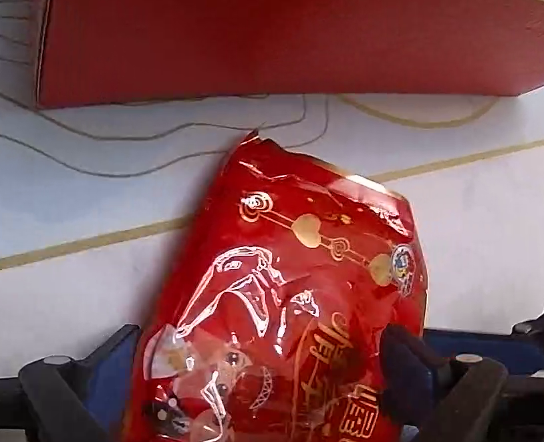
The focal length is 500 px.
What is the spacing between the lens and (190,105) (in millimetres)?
189

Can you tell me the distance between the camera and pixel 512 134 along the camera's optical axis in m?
0.286

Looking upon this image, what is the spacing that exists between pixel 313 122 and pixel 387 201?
49 millimetres

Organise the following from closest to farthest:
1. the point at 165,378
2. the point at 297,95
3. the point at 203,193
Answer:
the point at 165,378
the point at 203,193
the point at 297,95

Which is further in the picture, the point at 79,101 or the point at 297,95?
the point at 297,95

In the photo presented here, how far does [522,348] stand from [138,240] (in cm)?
15.3

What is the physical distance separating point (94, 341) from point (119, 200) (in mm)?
50

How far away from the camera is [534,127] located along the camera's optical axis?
0.301 m

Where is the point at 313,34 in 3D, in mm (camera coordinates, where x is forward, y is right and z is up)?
(142, 12, 56)

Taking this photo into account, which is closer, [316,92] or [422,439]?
[422,439]

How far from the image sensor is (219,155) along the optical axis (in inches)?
7.53

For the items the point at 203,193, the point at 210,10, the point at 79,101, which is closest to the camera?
the point at 210,10

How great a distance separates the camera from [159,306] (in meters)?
0.153

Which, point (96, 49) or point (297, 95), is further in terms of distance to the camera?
point (297, 95)

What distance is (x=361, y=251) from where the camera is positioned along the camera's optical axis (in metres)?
0.178

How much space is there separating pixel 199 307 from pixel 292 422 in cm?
4.6

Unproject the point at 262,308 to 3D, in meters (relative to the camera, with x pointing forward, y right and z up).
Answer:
(0.156, -0.003, -0.028)

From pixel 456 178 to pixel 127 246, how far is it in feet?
0.565

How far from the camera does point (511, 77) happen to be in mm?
232

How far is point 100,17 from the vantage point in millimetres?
108

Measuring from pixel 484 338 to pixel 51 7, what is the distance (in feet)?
0.616

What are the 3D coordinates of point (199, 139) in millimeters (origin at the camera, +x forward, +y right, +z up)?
(189, -28, 31)

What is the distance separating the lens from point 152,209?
0.577ft
